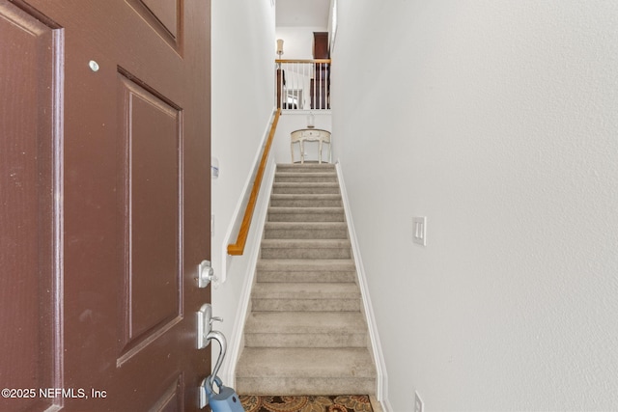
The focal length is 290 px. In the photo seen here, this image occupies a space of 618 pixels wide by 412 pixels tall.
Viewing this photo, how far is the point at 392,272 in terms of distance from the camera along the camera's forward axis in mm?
1580

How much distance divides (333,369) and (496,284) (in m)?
1.39

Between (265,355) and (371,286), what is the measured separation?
33.7 inches

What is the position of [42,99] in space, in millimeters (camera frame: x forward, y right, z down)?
(365, -330, -131)

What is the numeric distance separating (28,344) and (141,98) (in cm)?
42

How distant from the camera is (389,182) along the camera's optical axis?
5.33 feet

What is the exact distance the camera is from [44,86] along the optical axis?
14.5 inches

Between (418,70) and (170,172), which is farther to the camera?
(418,70)

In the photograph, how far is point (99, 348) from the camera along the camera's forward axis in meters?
0.45

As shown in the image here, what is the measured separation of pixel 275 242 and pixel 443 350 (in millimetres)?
1951

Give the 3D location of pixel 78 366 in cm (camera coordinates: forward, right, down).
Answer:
(41, -32, 22)

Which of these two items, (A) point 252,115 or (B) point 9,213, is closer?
(B) point 9,213

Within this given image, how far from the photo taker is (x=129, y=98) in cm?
52

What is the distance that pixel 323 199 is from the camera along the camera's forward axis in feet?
11.7

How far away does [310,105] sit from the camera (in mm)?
6039

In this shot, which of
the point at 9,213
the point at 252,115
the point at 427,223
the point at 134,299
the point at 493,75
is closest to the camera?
the point at 9,213

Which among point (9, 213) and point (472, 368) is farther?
point (472, 368)

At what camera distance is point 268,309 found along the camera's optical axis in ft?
7.53

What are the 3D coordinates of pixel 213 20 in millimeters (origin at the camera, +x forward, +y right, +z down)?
(1472, -475, -926)

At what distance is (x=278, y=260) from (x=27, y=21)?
2.44 meters

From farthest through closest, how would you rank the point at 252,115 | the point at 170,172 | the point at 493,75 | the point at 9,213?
the point at 252,115
the point at 493,75
the point at 170,172
the point at 9,213

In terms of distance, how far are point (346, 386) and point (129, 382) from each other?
1624mm

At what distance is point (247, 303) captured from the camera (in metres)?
2.20
